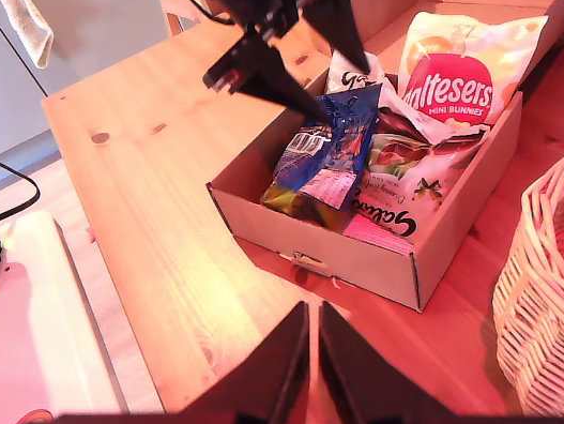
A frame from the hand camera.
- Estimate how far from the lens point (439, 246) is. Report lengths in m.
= 0.342
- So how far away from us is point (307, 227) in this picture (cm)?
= 36.3
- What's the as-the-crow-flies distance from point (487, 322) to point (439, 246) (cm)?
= 6.4
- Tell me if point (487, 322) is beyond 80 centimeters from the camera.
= Nope
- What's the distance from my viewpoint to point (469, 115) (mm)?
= 407
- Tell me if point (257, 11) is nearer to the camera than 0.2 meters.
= Nope
